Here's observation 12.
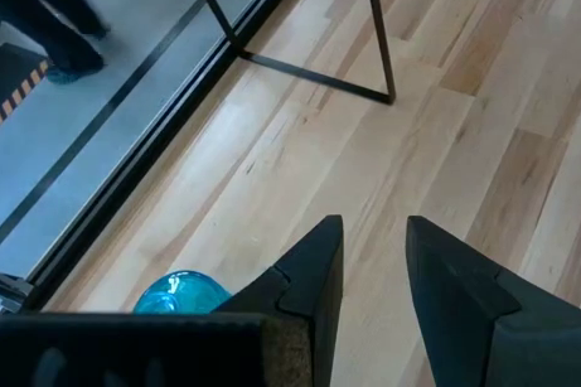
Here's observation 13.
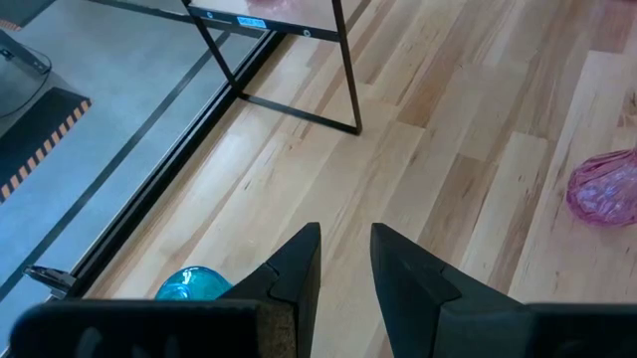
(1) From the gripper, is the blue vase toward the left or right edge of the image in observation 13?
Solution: Left.
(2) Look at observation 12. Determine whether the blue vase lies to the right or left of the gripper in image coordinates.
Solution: Left.
